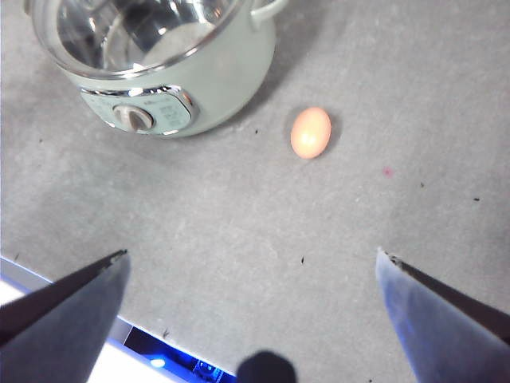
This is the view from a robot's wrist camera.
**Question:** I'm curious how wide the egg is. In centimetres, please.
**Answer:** roughly 4.4 centimeters

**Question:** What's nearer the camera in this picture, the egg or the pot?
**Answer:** the pot

